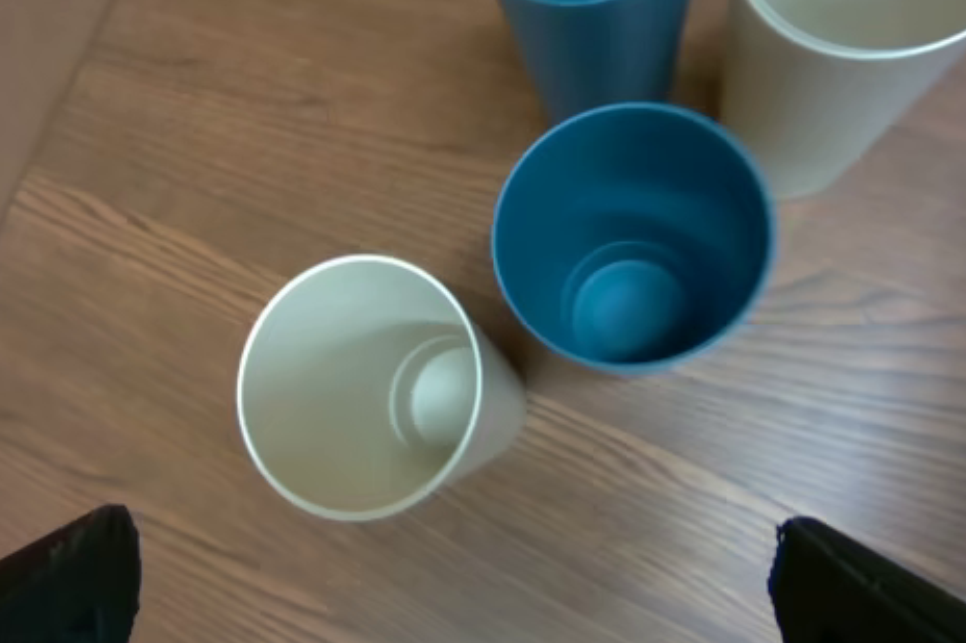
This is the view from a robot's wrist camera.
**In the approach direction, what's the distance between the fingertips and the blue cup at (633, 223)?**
24.5 cm

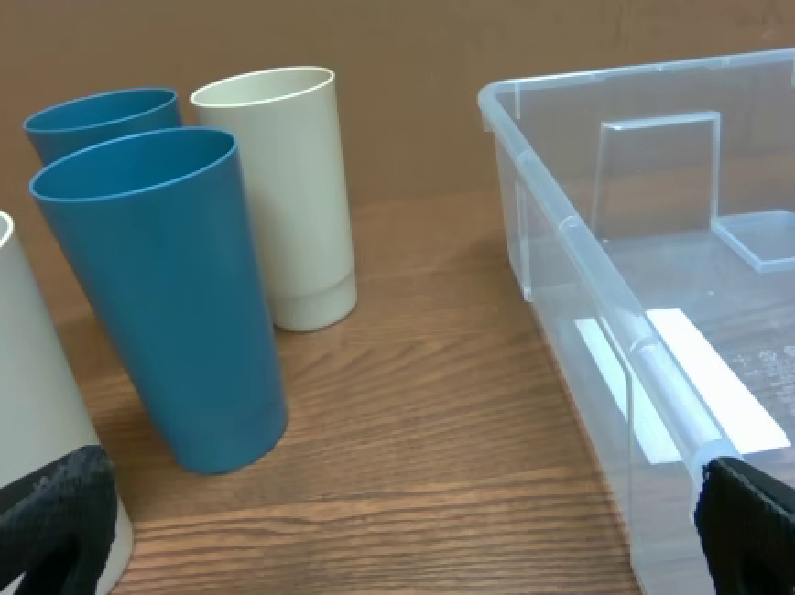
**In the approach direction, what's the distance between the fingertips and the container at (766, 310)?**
26.2 cm

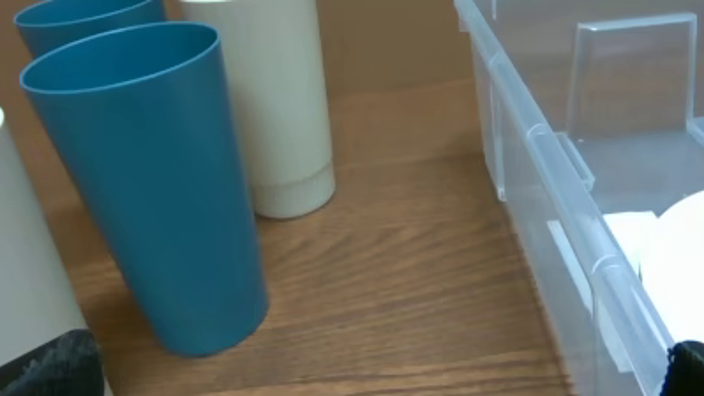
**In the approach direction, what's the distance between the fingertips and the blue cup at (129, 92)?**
14.9 cm

